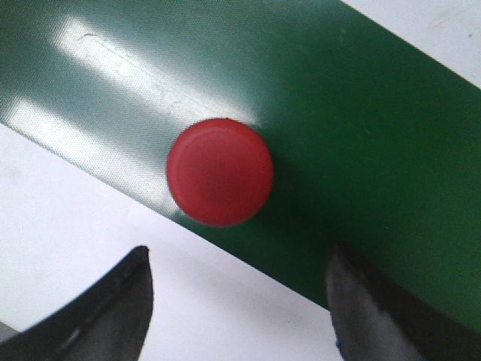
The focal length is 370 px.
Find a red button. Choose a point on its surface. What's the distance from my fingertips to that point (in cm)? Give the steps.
Where the fingertips would meet: pixel (247, 273), depth ≈ 11.7 cm
Red button: pixel (219, 161), depth ≈ 12.9 cm
Forward = object depth − fingertip depth = 12.9 − 11.7 = 1.2 cm
Right of the fingertips ≈ -0.9 cm
Down from the fingertips ≈ -3.6 cm
Total distance = √(forward² + right² + down²) = √(1.2² + (-0.9)² + (-3.6)²) = 3.9 cm
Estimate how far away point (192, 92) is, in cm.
19.7
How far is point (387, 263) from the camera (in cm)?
20.8
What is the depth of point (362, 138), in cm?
20.1
